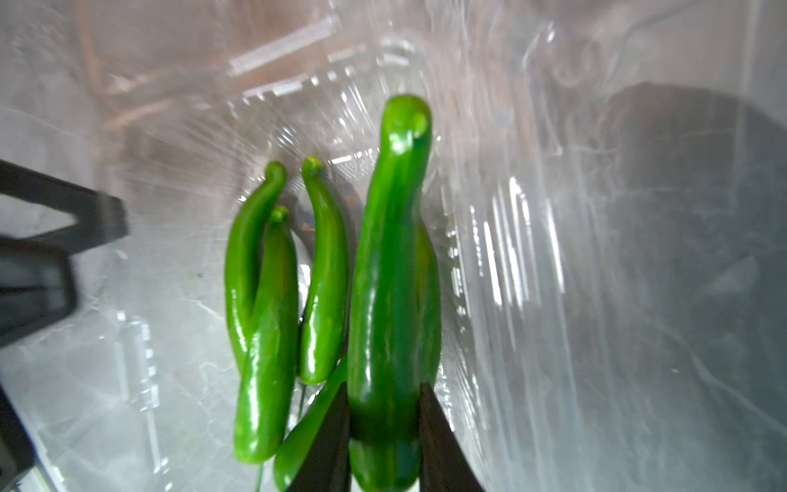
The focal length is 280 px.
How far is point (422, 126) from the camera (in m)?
0.082
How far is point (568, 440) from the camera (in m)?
0.126
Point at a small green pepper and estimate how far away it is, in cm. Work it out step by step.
Location: (269, 367)
Edge pixels: (253, 332), (297, 339)
Span in pixels = sqrt((297 - 253)^2 + (339 - 332)^2) = 45 px
Actual span ≈ 1.9 cm
Depth = focal length * actual span / span in pixels = 280 * 1.9 / 45 = 11.8 cm
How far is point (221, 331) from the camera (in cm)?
15.8
